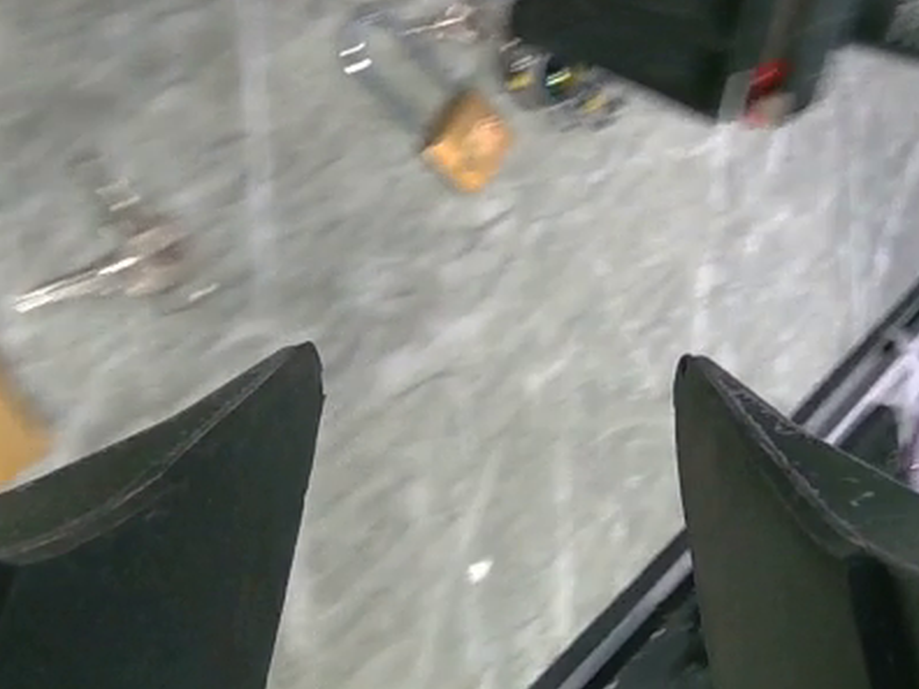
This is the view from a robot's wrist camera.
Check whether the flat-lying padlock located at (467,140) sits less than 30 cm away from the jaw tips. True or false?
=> True.
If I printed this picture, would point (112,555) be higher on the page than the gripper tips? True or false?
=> False.
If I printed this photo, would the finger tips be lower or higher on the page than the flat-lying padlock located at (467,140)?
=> Lower.
